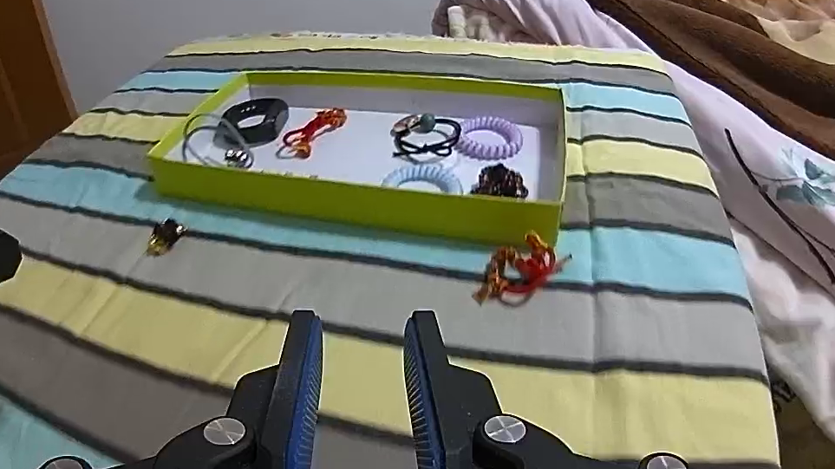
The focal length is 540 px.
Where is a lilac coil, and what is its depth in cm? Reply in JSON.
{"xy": [475, 127], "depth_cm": 40.3}
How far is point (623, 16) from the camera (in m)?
0.65
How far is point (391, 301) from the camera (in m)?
0.28
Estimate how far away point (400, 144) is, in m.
0.40
